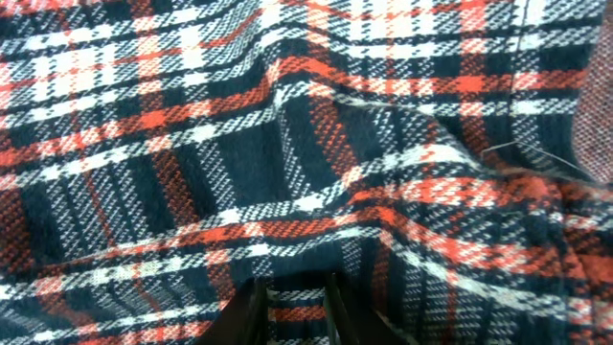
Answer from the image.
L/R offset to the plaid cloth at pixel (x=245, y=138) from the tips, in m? Probably 0.017 m left.
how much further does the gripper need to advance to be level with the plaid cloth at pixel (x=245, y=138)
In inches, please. The plaid cloth at pixel (x=245, y=138) is 0.5 in ahead.
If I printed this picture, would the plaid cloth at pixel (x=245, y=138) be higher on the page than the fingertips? Yes.
